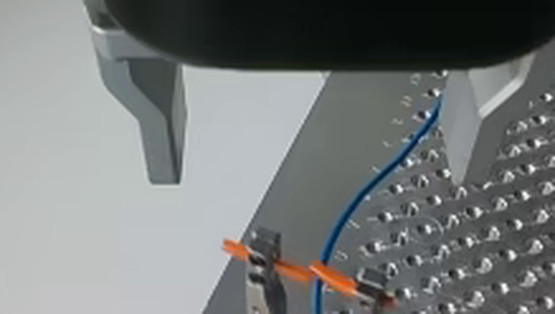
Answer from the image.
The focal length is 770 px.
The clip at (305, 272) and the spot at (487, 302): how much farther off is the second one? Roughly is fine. My estimate is 181 mm.
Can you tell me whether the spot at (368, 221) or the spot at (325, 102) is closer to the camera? Pretty sure it's the spot at (368, 221).
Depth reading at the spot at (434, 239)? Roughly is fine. Approximately 381 mm.
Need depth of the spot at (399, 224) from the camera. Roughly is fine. That's 388 mm.
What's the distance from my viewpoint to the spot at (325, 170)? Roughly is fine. The depth is 413 mm.
